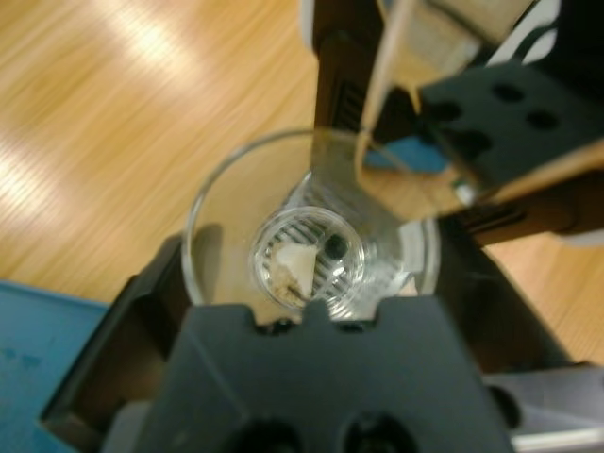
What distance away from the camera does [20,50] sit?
0.651ft

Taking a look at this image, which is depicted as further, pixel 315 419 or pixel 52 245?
pixel 52 245

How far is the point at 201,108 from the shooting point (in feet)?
0.654

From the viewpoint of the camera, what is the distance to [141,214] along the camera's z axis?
0.185 meters

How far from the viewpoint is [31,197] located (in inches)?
7.16

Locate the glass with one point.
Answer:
(307, 236)

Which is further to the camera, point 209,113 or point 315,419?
point 209,113

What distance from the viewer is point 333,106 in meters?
0.090

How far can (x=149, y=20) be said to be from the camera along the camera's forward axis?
8.22 inches

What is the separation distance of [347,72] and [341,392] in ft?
0.250

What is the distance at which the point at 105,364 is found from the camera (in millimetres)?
62

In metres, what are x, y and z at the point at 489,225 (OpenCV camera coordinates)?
(0.060, -0.007, 0.093)

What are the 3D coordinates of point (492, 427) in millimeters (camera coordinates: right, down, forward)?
(26, 26, 39)

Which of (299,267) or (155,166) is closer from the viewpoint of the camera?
(299,267)

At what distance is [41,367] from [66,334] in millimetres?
24

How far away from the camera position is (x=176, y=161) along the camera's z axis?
7.56 inches

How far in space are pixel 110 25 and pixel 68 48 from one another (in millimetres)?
36

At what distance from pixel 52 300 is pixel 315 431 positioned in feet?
0.674
